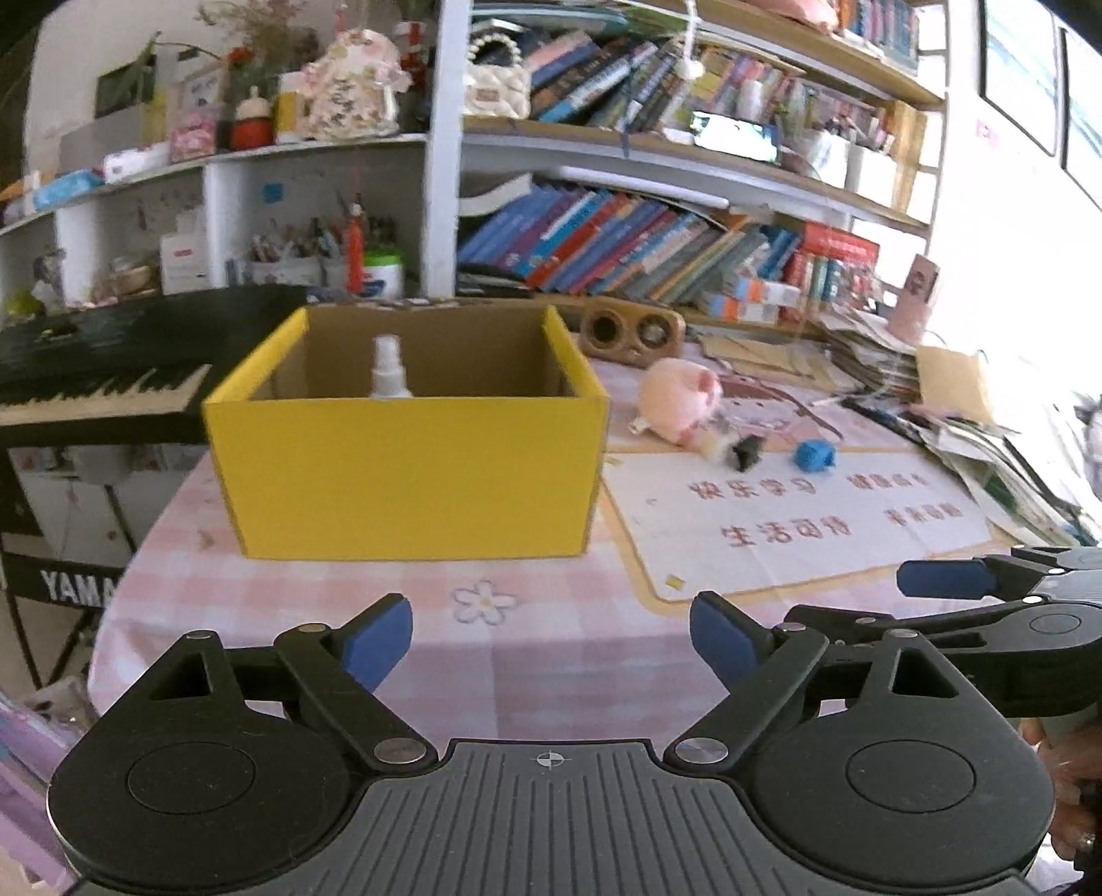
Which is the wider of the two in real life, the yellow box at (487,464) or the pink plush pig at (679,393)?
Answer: the yellow box
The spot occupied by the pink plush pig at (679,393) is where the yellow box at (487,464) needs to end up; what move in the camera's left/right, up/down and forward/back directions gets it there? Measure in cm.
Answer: right: 15.8cm; up: 7.2cm; forward: 18.1cm
